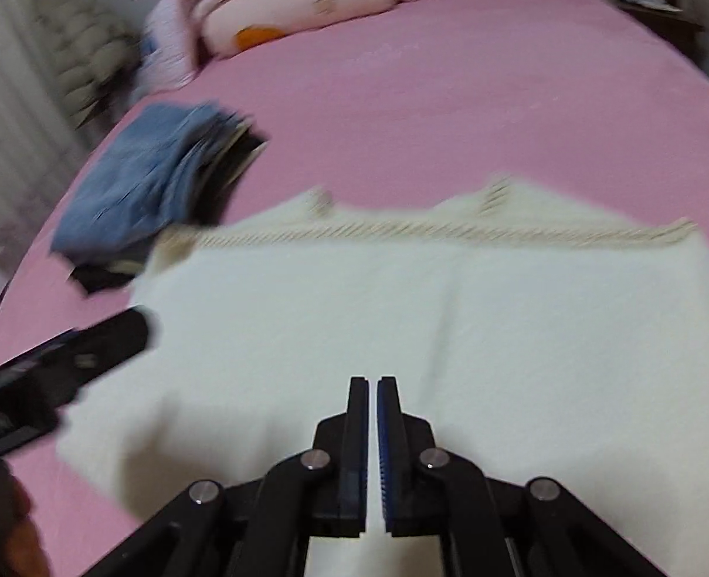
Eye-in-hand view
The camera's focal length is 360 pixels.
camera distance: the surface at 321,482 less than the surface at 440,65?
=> Yes
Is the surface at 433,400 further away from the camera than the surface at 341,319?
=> No
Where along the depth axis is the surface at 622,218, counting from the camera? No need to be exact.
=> 9 in
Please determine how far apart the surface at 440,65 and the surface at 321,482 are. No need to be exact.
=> 25 in
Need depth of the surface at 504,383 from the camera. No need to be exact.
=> 7 in
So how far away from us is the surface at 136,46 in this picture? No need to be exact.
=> 51 in
